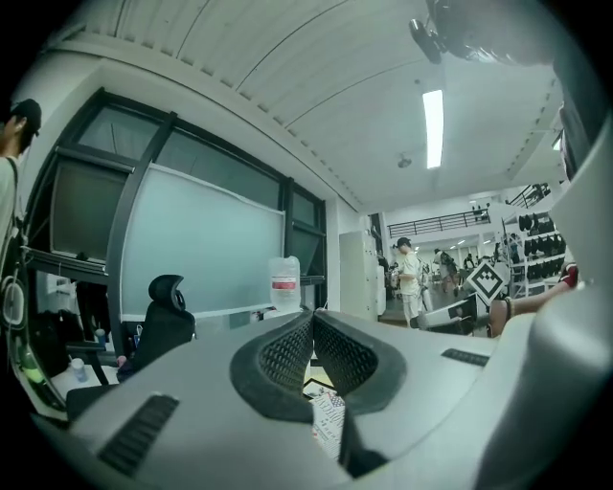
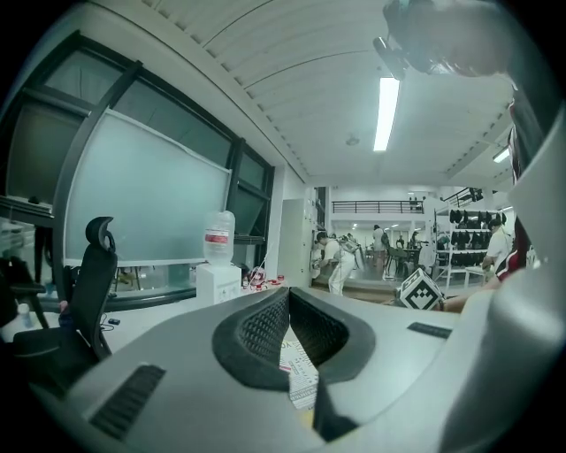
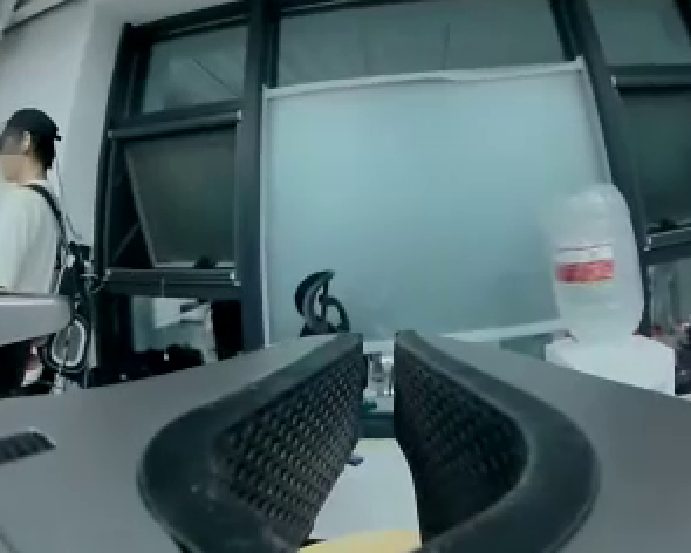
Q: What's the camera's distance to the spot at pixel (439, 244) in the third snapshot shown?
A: It's 1.50 metres away.
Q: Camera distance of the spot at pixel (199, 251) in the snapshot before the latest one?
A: Approximately 1.38 metres.
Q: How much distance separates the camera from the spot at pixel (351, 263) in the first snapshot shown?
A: Maybe 2.21 metres.
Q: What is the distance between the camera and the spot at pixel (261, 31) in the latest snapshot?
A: 1.46 metres from the camera.
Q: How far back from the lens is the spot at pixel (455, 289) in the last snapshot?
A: 1.51 metres, roughly.
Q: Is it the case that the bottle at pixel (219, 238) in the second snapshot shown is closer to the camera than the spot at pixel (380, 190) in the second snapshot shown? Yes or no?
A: Yes
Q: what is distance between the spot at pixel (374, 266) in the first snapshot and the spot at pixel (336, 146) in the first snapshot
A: Roughly 2.04 metres.
